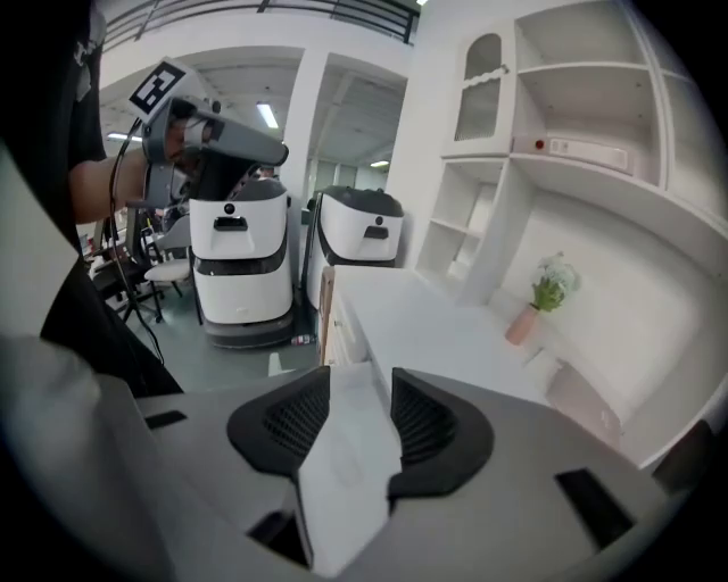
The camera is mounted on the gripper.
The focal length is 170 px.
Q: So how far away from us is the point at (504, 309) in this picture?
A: The camera is 23.2 in from the point at (504, 309).
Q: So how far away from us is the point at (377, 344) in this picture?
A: The camera is 14.2 in from the point at (377, 344).
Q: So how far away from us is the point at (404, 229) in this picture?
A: The camera is 50.8 in from the point at (404, 229).
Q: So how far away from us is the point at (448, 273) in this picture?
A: The camera is 33.3 in from the point at (448, 273).
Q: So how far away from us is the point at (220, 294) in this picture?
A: The camera is 31.5 in from the point at (220, 294).
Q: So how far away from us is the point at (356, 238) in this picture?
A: The camera is 38.7 in from the point at (356, 238).
